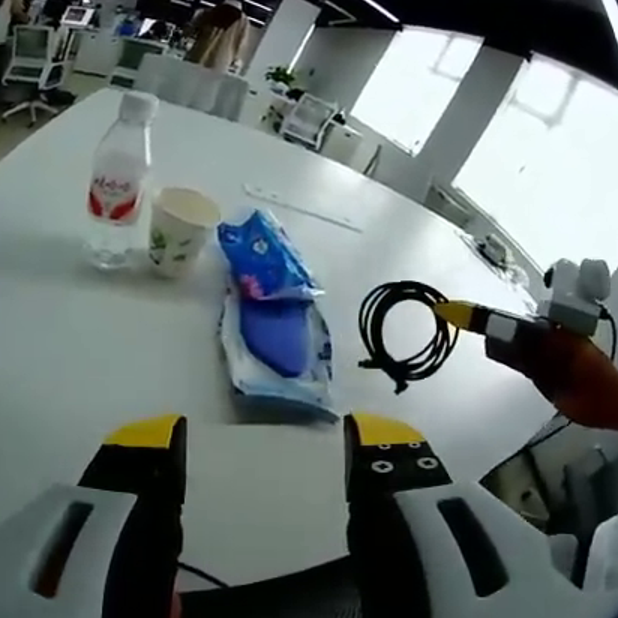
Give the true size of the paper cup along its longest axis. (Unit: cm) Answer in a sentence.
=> From one end to the other, the paper cup is roughly 9.0 centimeters.
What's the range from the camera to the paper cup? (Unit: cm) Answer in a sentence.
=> The z-distance from the camera to the paper cup is 29.0 centimeters.
